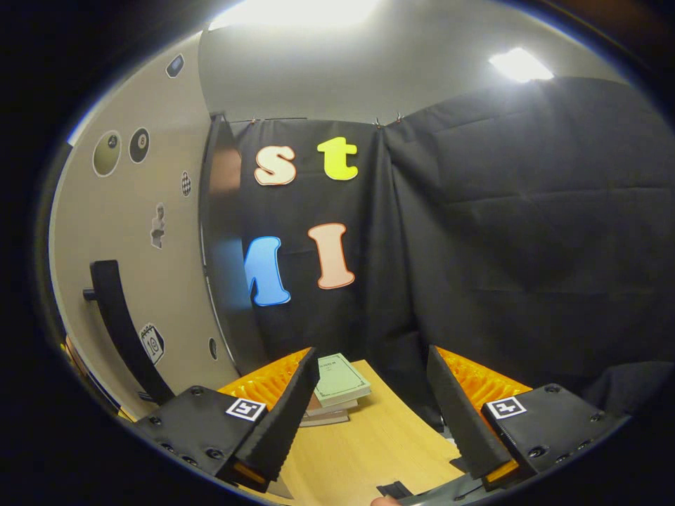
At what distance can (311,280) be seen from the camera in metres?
0.84

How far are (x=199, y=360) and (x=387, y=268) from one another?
767 mm

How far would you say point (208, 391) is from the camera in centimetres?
7.3

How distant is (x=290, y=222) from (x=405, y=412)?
2.723 feet

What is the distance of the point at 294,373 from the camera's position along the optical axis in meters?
0.11

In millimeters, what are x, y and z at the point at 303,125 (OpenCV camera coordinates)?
(-193, -706, 927)

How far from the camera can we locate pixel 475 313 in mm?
632

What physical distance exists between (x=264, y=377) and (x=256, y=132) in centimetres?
108.2

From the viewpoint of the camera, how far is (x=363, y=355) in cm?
87.9

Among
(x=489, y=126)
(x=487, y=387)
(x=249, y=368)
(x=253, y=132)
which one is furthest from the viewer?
(x=253, y=132)

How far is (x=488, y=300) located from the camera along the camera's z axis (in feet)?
1.96

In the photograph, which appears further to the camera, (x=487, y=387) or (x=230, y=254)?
(x=230, y=254)

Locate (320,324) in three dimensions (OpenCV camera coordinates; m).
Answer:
(-0.070, 0.313, 0.829)

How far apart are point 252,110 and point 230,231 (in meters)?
0.94

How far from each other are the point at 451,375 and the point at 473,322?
2.305 ft

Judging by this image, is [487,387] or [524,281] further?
[524,281]

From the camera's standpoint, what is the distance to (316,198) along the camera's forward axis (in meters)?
0.89

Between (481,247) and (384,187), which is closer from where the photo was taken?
(481,247)

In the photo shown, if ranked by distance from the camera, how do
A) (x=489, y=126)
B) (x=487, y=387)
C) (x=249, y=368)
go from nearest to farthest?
(x=487, y=387) → (x=249, y=368) → (x=489, y=126)

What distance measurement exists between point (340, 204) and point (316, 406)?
2.713 ft

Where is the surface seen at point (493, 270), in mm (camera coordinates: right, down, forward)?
(496, 62, 585)

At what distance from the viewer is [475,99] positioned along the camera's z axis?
21.89 inches

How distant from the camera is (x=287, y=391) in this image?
0.299ft
